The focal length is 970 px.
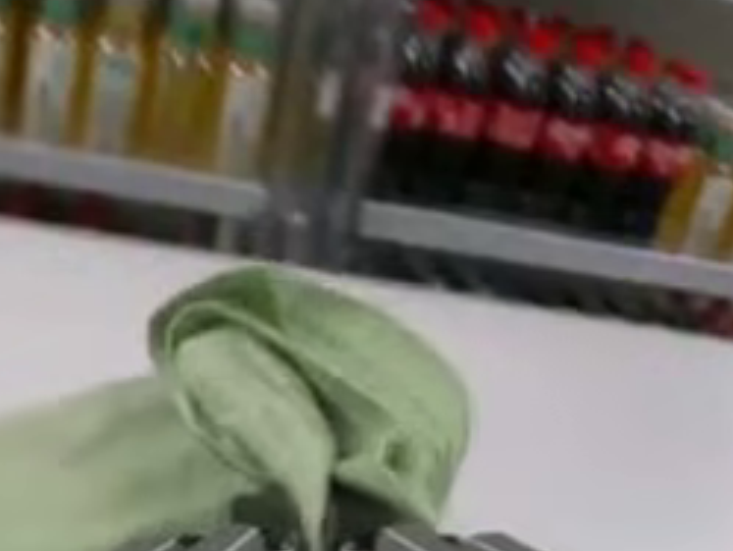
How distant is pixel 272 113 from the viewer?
43.44 inches

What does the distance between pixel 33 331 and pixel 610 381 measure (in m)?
0.345

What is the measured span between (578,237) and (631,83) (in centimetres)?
19.6

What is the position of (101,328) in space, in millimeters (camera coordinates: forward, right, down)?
(476, -134, 27)

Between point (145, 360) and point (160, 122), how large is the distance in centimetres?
66.1

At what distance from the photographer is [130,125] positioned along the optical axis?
105.7 cm

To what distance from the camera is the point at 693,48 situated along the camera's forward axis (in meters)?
1.599

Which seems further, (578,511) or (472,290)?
(472,290)

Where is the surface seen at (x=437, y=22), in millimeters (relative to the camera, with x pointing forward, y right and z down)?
(1138, 78, -292)

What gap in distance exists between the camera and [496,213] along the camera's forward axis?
4.045ft

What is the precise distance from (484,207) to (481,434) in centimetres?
76.0

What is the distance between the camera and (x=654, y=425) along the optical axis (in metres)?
0.563

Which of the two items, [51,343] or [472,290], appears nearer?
[51,343]

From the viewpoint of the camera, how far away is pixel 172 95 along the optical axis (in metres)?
1.064

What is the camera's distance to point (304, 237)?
1058 mm

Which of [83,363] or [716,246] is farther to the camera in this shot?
[716,246]

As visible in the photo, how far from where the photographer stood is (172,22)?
1051 mm

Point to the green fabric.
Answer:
(292, 408)
